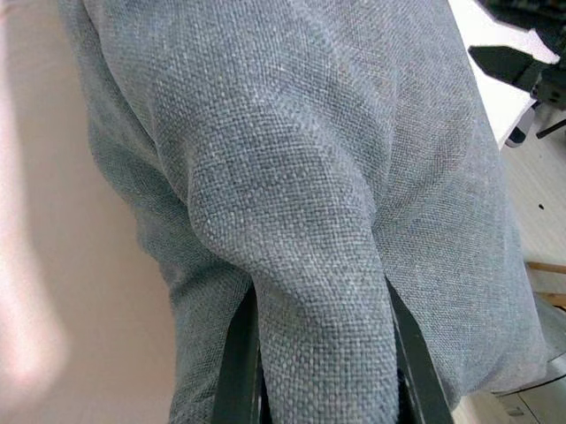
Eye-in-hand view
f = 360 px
Q1. How much distance separates the camera from the cloth at (318, 265)? Report lengths in centimetres.
A1. approximately 6.2 cm

Q2. Estimate how far from the lens the surface at (238, 165) is. Report lengths in centimetres.
A2. approximately 6.5 cm

Q3. Which object, the surface at (228, 336) or the surface at (535, 365), has more distance to the camera?
A3. the surface at (535, 365)

Q4. Which sits closer to the camera, the surface at (247, 232) or the surface at (130, 197), in this frame?
A4. the surface at (247, 232)

